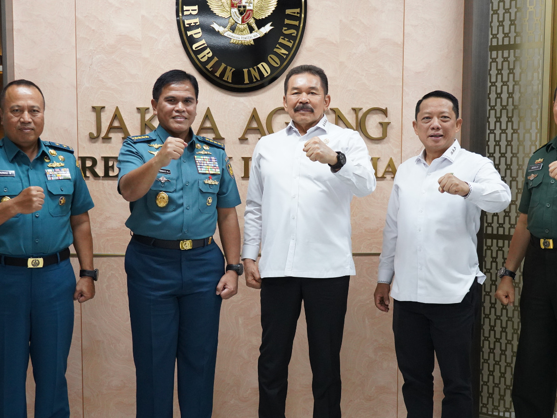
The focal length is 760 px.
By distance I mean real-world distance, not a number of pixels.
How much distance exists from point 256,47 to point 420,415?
2.00 m

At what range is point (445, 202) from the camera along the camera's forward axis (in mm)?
3346

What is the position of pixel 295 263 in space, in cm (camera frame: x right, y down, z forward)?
(7, 24, 336)

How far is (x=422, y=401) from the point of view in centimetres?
348

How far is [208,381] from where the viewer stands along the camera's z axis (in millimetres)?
3400

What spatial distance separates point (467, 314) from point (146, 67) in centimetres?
201

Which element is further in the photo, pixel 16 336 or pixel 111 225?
pixel 111 225

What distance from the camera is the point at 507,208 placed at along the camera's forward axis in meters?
4.08

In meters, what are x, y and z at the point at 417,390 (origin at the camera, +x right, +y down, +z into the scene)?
(0.64, 0.83, 3.47)

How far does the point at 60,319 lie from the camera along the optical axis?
3278 mm

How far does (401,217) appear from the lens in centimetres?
344

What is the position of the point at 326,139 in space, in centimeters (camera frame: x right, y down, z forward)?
(21, -31, 343)

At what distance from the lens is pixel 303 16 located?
13.1ft

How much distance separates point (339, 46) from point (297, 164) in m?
0.92

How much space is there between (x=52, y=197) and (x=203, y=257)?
2.25 feet

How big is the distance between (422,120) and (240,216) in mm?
1167

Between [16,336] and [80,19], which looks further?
[80,19]

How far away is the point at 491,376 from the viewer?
4190 mm

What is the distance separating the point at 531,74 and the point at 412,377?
1728 mm

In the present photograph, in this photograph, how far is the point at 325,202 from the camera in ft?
11.1
